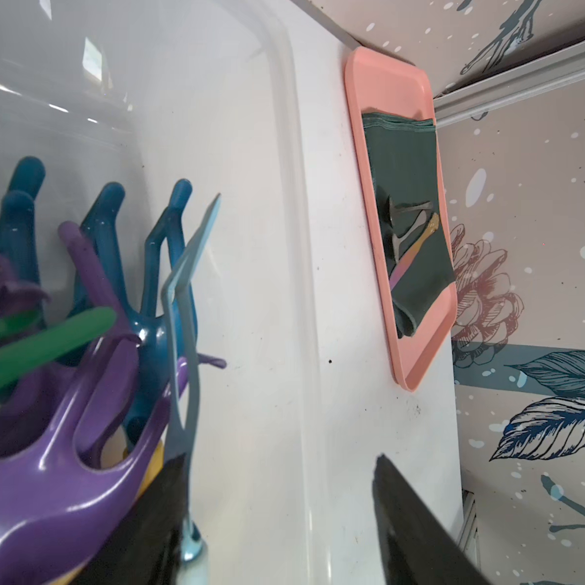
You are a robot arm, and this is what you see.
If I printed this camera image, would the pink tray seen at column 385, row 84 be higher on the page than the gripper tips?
yes

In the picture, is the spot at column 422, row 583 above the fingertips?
no

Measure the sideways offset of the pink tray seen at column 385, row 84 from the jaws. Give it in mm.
132 millimeters to the right

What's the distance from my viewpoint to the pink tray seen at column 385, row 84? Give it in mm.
413 millimeters

